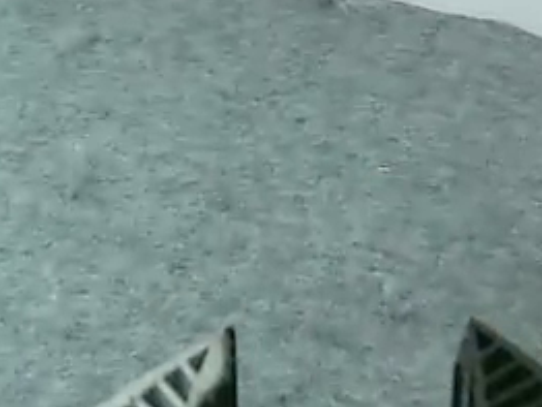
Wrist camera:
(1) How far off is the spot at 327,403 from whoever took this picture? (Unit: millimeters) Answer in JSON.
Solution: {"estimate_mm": 300}
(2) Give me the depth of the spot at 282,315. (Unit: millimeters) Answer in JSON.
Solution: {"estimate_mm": 330}
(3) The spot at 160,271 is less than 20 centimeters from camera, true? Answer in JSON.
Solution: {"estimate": false}
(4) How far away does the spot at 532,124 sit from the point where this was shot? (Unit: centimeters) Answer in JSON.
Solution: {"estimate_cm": 42.4}
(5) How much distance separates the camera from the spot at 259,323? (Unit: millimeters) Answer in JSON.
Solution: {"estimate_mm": 327}
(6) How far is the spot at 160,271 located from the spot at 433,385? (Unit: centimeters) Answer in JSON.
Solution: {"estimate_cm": 10.9}
